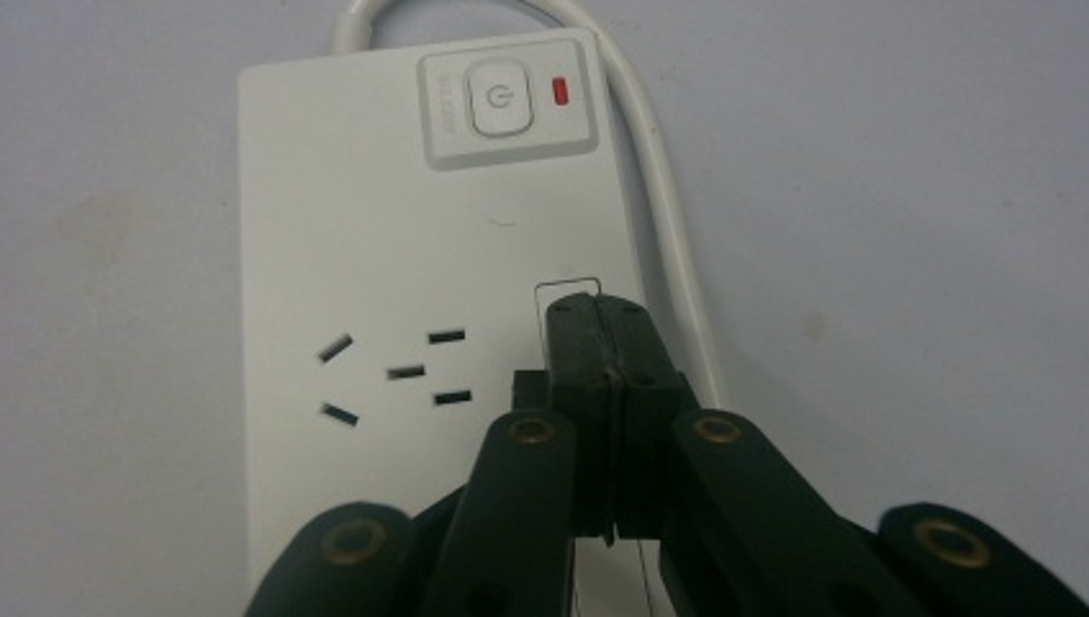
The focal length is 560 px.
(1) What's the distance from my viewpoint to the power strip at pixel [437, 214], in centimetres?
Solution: 12.1
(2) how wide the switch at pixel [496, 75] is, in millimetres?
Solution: 13
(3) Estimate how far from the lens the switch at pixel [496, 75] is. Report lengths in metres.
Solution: 0.126
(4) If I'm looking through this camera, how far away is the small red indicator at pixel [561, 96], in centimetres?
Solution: 12.5
